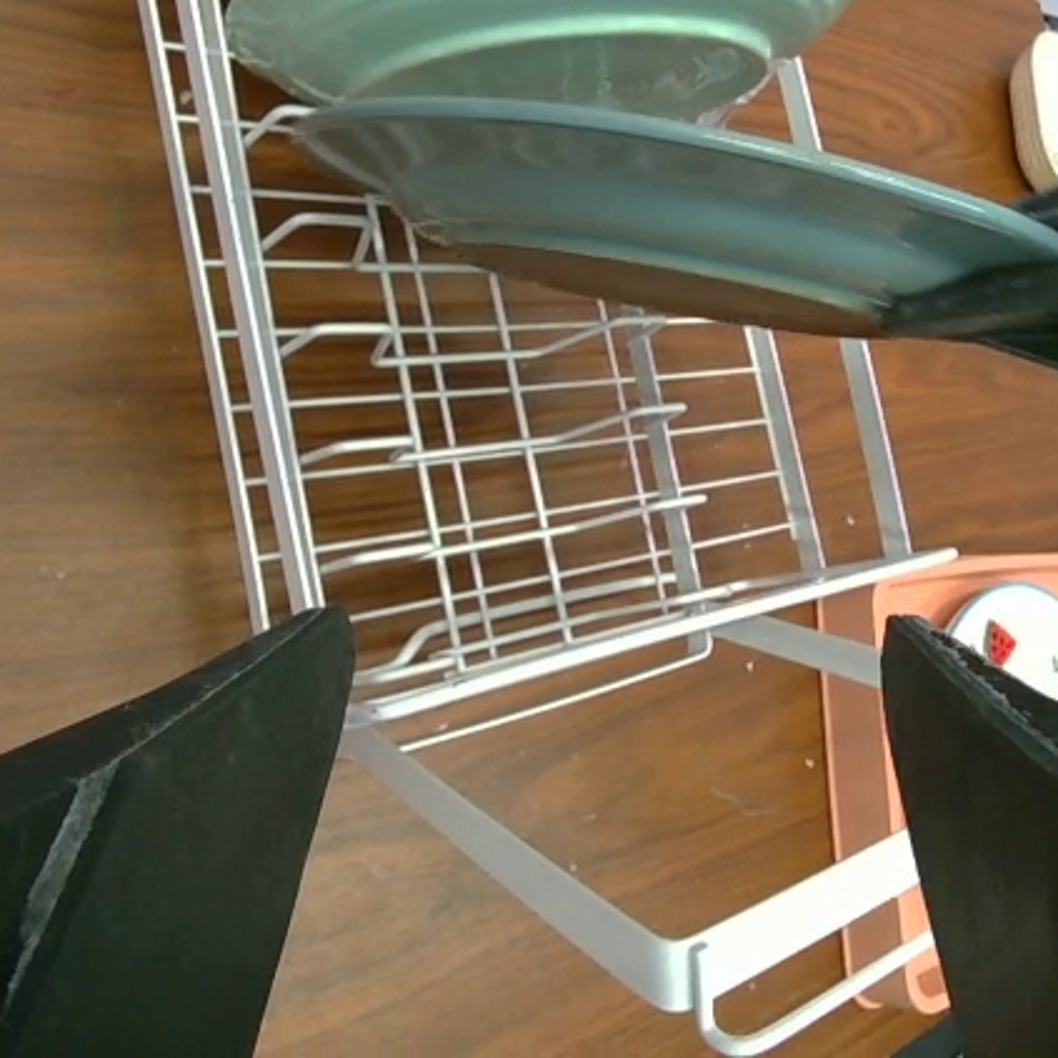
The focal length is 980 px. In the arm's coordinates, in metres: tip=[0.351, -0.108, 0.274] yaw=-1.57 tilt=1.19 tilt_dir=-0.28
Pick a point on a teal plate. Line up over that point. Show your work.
Teal plate: pixel (659, 6)
Where the gripper would land: (220, 683)
Offset right in the image ≈ 0.043 m
Offset up in the image ≈ 0.169 m
Image right, in the arm's axes = (cos(yaw), sin(yaw)) = (cos(-1.57), sin(-1.57)) = (0.001, -1.000)
Image up, in the arm's axes = (-sin(yaw), cos(yaw)) = (1.000, 0.001)
Move = offset right * image right + offset up * image up = 0.043 * (0.001, -1.000) + 0.169 * (1.000, 0.001) = (0.169, -0.043) m
Goal = tip + move = (0.351, -0.108) + (0.169, -0.043) = (0.520, -0.151) m
Length of the move = sqrt(0.169^2 + (-0.043)^2) = 0.174 m
Already lined up (within 0.02 m)? 0.174 >= 0.02, so no
